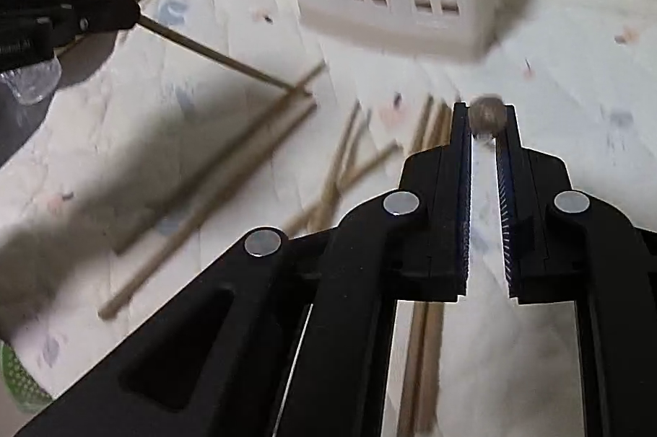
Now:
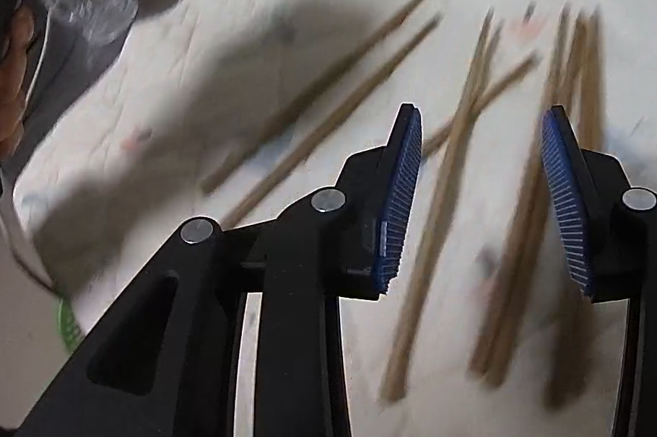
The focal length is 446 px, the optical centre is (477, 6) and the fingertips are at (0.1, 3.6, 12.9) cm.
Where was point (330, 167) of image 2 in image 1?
[220, 236]
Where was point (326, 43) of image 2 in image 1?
[221, 121]
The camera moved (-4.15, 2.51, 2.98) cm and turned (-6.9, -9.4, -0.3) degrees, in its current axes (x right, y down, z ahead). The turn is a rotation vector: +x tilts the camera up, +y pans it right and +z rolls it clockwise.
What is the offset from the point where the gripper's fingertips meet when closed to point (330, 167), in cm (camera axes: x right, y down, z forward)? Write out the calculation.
In image 1: (220, 236)
Lens distortion: too large to triangulate
Depth ≈ 22.7 cm
Right of the camera ≈ -8.2 cm
Down from the camera ≈ 9.0 cm
From the fingertips = (right, down, depth) − fingertips = (-8.2, 9.0, 22.7) − (0.1, 3.6, 12.9) = (-8.3, 5.4, 9.8) cm
Between the fingers? no
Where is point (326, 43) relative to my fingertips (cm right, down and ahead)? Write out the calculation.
In image 1: (221, 121)
Lens distortion: too large to triangulate
Depth ≈ 30.8 cm
Right of the camera ≈ -10.9 cm
Down from the camera ≈ 2.7 cm
From the fingertips = (right, down, depth) − fingertips = (-10.9, 2.7, 30.8) − (0.1, 3.6, 12.9) = (-11.0, -0.9, 17.9) cm
Between the fingers? no
